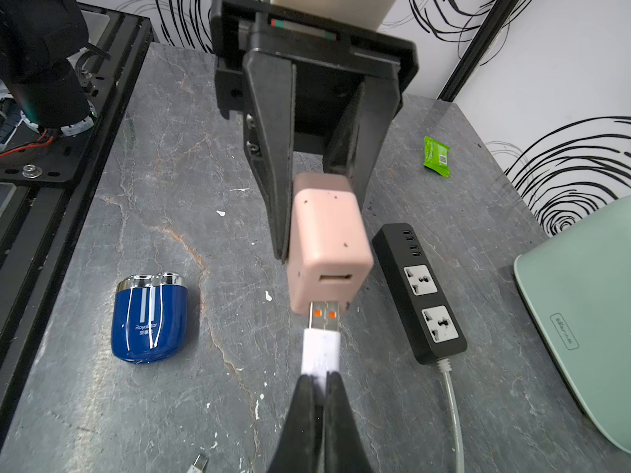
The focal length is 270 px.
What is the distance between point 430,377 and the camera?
287 mm

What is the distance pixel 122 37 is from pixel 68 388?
0.515 metres

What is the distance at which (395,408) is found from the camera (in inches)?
10.31

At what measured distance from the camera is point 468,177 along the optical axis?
51.3 cm

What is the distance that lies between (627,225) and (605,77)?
1.076 feet

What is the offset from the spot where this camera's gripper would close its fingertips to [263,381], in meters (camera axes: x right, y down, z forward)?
(-0.050, 0.075, 0.150)

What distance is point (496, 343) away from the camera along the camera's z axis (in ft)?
1.085

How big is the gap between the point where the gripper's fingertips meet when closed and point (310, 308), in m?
0.026

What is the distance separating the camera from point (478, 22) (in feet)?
2.001

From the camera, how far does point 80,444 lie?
0.195 m

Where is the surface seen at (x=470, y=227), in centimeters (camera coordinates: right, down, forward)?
(25.7, -1.4, 43.6)

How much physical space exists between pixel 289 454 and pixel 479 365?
0.331 meters

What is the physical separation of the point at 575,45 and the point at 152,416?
796 millimetres

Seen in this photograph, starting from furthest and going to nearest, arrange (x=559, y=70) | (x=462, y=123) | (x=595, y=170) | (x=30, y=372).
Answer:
(x=462, y=123), (x=559, y=70), (x=595, y=170), (x=30, y=372)

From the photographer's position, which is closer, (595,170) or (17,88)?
(17,88)

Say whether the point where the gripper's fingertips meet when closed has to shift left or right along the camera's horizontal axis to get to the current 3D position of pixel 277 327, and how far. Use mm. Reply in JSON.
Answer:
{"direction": "left", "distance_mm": 41}

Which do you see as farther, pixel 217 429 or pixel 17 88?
pixel 17 88

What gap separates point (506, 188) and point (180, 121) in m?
0.607

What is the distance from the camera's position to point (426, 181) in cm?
47.3

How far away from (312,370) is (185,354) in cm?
19.6

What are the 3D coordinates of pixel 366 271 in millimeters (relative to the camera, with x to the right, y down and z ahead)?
(18, 12, 95)

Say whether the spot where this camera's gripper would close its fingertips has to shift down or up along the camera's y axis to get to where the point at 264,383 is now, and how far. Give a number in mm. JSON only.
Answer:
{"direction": "down", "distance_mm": 76}

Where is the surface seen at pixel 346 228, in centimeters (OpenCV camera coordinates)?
(1.1, -0.3, 9.6)

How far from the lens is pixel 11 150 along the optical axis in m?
0.279

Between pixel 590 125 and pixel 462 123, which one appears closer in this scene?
pixel 590 125

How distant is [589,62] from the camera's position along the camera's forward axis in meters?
0.453

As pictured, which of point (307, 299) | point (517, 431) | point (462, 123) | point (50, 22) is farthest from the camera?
point (462, 123)
